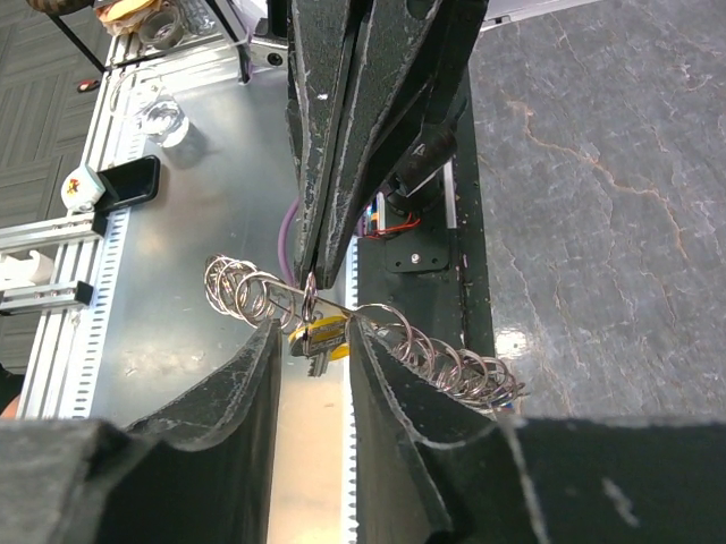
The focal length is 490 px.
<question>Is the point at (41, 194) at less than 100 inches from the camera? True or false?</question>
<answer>True.</answer>
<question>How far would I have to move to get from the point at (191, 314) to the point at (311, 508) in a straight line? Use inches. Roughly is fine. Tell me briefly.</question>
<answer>Close to 11 inches.</answer>
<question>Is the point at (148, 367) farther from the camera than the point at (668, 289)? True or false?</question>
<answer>True.</answer>
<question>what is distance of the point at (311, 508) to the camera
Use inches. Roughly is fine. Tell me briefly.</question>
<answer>Around 19 inches.</answer>
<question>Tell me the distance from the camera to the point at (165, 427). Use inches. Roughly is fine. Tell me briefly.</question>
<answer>Depth: 3 inches.</answer>
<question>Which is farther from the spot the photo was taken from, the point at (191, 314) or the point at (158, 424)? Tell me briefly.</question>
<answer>The point at (191, 314), by depth.</answer>
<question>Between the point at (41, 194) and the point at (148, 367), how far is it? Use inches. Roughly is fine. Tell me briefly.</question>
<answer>Around 71 inches.</answer>
